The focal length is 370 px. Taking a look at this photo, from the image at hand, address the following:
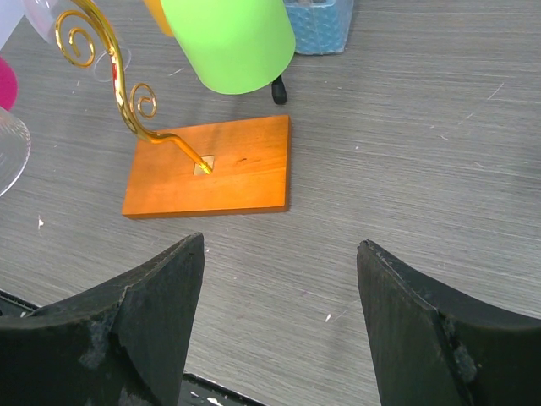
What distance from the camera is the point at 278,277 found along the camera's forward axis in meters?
0.395

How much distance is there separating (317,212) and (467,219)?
6.10 inches

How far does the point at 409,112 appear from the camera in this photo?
42.3cm

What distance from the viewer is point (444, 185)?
0.380 m

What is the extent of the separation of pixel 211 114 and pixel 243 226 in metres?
0.176

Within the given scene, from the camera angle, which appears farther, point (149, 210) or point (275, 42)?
point (149, 210)

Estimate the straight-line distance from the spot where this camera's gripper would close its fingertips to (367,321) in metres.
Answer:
0.046

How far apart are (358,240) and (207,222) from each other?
0.181 m

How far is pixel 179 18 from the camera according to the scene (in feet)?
0.740

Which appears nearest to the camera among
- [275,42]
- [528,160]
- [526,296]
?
[275,42]

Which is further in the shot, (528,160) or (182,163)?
(182,163)

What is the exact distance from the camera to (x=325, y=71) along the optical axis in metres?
0.481

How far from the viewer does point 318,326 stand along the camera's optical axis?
36.5 cm

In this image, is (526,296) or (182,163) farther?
(182,163)

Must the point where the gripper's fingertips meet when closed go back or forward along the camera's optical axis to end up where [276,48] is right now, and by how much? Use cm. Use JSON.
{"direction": "forward", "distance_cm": 10.5}

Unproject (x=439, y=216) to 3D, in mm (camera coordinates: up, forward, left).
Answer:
(-14, 369, -175)

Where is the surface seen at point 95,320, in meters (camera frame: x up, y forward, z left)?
(-0.022, 0.069, 0.032)

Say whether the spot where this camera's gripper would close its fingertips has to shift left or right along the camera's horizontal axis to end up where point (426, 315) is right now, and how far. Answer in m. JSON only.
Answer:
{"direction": "right", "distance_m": 0.030}

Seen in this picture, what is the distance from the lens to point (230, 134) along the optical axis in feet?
1.510

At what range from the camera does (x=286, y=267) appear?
397 mm

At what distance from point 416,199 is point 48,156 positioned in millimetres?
537

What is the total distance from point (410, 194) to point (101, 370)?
368mm

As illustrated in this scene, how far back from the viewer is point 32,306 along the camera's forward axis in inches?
18.85

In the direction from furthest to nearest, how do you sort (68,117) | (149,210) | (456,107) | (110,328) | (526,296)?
(68,117) > (149,210) > (456,107) > (526,296) > (110,328)

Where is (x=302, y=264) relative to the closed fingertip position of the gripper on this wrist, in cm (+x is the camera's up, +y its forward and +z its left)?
(-4.9, 24.4, -3.2)

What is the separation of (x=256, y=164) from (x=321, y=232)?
0.111 metres

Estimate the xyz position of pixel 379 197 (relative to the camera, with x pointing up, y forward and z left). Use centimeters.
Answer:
(0.6, 39.6, -11.9)
